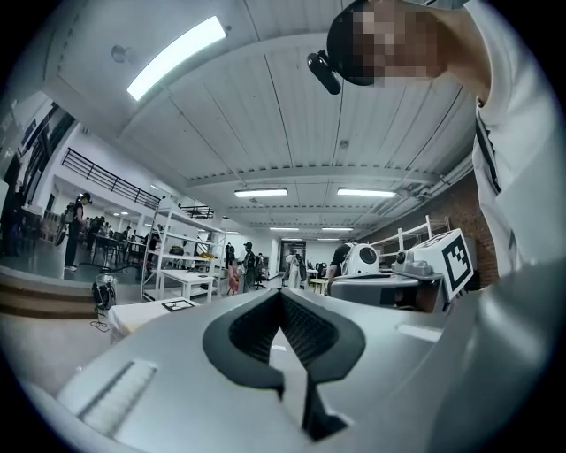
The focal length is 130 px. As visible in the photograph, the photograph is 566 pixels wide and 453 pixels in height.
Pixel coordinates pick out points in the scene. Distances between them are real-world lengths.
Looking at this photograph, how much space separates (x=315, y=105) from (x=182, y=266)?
5315 millimetres

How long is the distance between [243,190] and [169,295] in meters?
2.754

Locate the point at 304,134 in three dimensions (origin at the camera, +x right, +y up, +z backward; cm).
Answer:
(37.9, 126.2, -168.5)

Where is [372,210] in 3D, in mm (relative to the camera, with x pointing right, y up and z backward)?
(2988, 405, -3680)

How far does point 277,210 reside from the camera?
14.353 ft

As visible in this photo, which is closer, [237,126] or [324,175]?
[237,126]

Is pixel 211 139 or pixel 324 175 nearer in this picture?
pixel 211 139

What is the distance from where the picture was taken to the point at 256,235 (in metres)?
5.164

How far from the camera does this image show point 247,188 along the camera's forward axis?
312.8cm

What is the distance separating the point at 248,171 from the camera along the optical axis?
2.610 metres

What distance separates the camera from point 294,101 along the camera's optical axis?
1.215 meters

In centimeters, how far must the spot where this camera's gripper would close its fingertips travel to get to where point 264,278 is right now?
510.9

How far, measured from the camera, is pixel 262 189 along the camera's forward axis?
2.680m

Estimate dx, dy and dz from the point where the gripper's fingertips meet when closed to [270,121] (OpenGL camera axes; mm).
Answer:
(-114, 1400, -1405)

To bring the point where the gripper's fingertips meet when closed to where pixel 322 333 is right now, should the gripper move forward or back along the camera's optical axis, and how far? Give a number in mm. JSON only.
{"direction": "back", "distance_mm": 53}

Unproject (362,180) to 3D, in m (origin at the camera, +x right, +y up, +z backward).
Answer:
(1.796, 0.900, -2.503)

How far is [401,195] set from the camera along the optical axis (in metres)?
2.359

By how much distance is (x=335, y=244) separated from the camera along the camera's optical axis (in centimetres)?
505.2

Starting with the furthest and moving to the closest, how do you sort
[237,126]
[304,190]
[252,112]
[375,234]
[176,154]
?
[375,234] > [304,190] > [176,154] > [237,126] > [252,112]

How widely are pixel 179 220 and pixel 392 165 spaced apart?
15.112 ft

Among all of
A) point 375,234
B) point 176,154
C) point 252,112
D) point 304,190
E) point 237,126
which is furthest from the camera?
point 375,234

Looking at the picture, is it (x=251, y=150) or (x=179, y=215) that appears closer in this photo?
(x=251, y=150)

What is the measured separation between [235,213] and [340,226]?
404.1 centimetres

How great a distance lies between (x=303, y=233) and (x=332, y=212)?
4.887ft

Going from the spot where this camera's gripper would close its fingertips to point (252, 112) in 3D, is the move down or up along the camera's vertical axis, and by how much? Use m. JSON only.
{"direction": "up", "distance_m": 1.449}

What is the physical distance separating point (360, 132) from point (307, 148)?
0.827 meters

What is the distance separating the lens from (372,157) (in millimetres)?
1876
